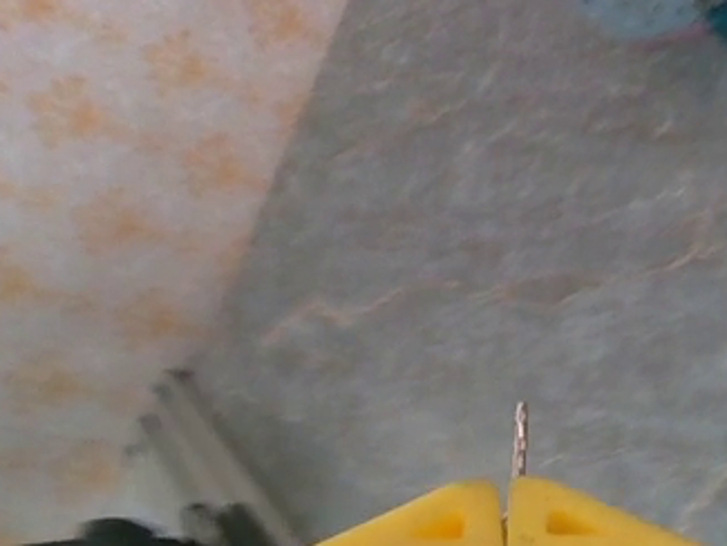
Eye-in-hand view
The depth at point <14, 229> is 28.7 in.
The depth gap between point <439, 222> and the farther point <191, 450> is 7.6 in.
For point <390, 245> versus point <106, 439>, the deeper object is point <106, 439>.
When point <620, 437> and point <70, 157> are compared by camera distance, the farther is point <70, 157>.
